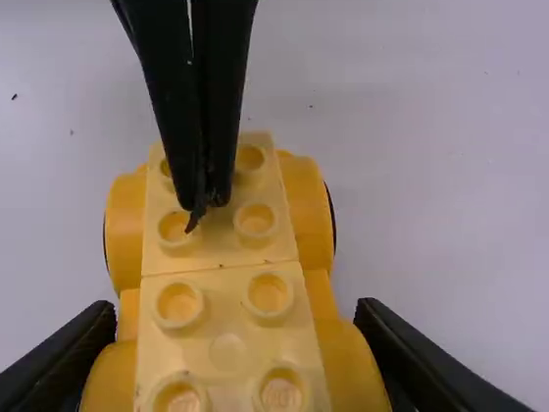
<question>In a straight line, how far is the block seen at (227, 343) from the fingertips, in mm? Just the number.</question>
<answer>28</answer>
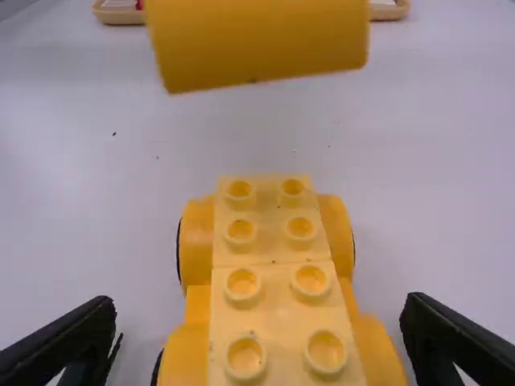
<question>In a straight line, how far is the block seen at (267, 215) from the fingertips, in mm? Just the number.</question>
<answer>29</answer>
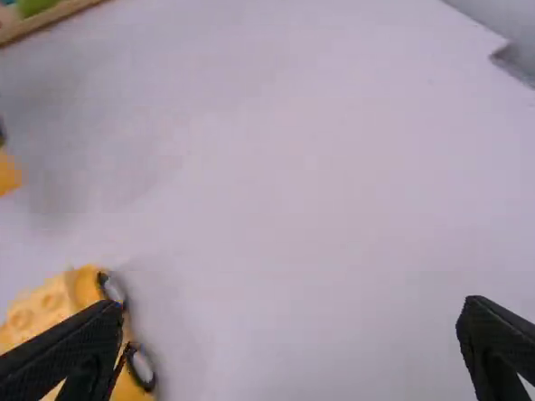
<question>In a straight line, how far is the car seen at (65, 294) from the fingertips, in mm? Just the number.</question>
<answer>151</answer>
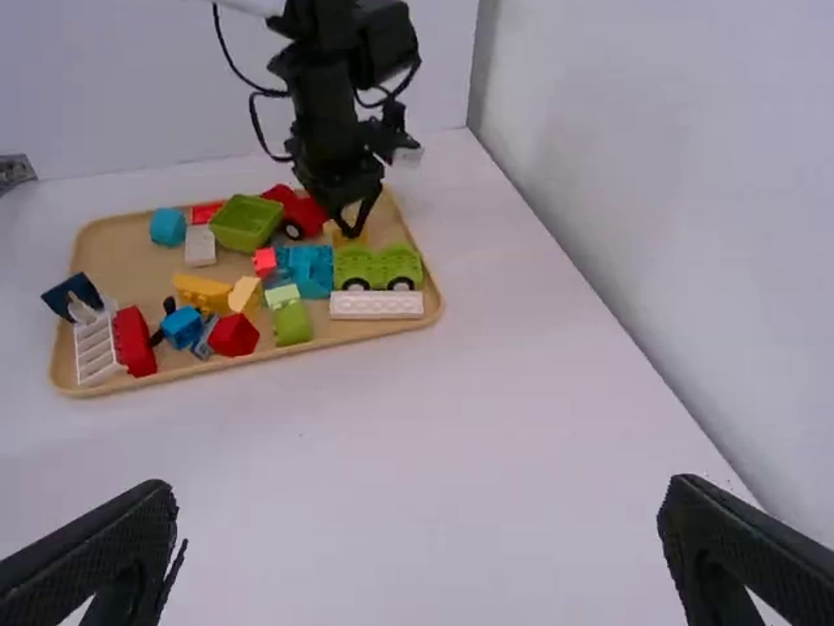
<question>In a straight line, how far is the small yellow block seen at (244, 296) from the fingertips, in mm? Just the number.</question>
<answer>445</answer>
